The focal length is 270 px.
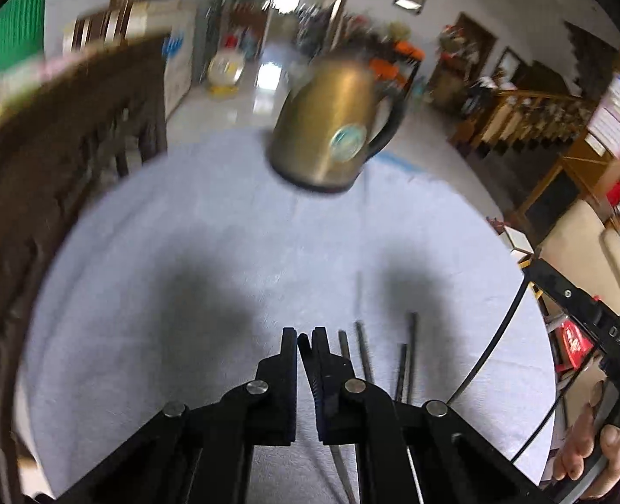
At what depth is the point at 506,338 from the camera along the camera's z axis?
31.2 centimetres

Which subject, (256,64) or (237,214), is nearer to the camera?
(237,214)

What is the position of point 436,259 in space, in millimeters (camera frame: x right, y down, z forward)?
(190, 9, 366)

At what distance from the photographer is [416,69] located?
2.744 m

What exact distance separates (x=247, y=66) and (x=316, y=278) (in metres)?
3.397

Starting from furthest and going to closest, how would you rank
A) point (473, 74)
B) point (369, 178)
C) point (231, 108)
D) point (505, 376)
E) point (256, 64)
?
point (473, 74), point (256, 64), point (231, 108), point (369, 178), point (505, 376)

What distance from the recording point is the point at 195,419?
61 millimetres

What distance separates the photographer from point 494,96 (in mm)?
1898

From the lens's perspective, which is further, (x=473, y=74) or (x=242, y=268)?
(x=473, y=74)

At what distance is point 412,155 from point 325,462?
2204 mm

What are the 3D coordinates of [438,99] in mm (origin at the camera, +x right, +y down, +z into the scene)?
(2122, -2517, 3467)

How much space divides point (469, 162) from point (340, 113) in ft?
9.036

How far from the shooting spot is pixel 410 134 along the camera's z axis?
230.6 centimetres

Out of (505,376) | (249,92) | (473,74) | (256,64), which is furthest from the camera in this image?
(473,74)

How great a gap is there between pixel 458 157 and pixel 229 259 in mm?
2863

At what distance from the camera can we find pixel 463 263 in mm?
380

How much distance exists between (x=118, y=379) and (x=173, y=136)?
63.99 inches

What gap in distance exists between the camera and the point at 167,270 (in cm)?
24.8

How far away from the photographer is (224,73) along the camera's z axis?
1.716 metres

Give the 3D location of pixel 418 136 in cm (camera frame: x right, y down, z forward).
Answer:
(110.2, -117.8, 234.6)

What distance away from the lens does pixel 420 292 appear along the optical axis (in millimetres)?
318

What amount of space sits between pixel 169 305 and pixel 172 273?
3.7 centimetres

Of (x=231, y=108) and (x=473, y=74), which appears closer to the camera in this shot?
(x=231, y=108)
